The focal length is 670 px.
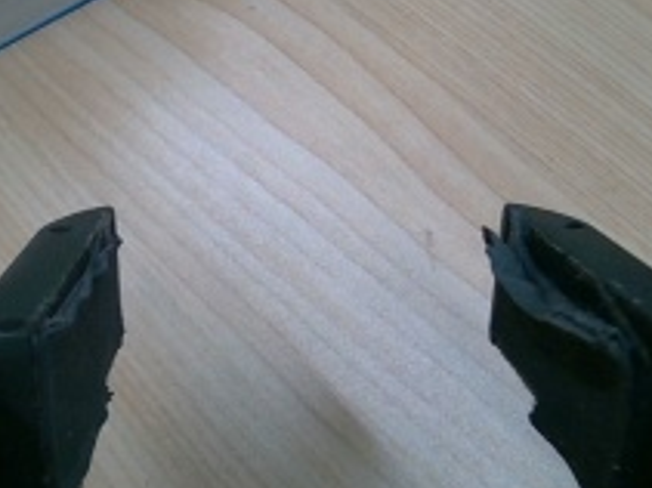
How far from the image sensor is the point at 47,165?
0.139 metres

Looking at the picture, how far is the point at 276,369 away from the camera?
0.435 ft

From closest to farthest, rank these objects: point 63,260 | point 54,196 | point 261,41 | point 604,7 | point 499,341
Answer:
point 63,260
point 499,341
point 54,196
point 261,41
point 604,7

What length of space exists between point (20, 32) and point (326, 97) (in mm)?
75

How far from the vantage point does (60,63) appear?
15.2 centimetres

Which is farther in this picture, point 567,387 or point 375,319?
point 375,319

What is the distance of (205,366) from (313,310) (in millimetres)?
25

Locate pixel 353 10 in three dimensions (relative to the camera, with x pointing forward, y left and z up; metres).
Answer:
(0.182, -0.007, 0.064)

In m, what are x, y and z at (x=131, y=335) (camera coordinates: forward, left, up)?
(0.128, 0.038, -0.018)

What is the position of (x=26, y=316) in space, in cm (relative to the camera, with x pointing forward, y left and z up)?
(6.6, 3.0, -0.7)

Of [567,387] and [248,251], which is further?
[248,251]

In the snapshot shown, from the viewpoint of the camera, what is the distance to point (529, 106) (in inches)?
7.08

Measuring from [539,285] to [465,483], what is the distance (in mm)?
57

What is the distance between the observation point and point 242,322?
135mm

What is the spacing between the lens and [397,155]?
0.534 ft

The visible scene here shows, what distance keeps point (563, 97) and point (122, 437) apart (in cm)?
14.0

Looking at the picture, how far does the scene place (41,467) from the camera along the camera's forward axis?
66 mm

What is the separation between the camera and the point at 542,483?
13.6 cm

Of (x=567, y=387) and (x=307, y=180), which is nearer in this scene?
(x=567, y=387)

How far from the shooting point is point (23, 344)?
2.46 inches

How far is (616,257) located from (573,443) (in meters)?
0.023

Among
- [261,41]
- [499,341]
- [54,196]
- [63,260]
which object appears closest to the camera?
[63,260]

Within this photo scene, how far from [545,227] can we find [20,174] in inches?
4.12
